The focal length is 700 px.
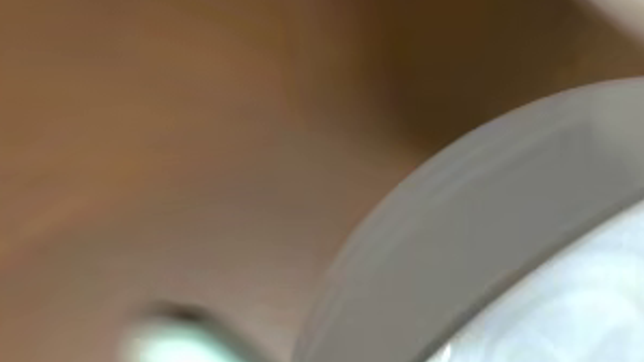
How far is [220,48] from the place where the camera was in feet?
0.746

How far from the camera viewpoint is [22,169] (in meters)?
0.233

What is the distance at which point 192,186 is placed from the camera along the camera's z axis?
0.232 m

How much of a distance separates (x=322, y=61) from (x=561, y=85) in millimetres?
75

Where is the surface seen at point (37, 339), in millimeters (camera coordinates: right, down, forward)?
(-101, 56, 239)

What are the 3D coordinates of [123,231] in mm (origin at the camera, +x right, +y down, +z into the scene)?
(-68, 17, 234)

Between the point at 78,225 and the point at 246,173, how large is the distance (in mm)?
61

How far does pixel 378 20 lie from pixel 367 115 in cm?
2.9

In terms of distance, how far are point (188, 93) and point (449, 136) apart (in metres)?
0.085

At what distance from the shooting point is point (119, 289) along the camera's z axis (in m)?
0.236

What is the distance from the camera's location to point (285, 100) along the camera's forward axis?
0.749 ft

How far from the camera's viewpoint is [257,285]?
0.234 meters

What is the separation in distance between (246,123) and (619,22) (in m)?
0.118

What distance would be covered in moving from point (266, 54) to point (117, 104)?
2.04 inches

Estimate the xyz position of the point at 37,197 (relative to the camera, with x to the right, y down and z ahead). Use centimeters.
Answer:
(-9.8, 0.6, 23.4)

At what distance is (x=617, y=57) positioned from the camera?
0.224m

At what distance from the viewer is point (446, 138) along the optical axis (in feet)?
0.748

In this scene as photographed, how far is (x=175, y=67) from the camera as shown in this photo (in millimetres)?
228
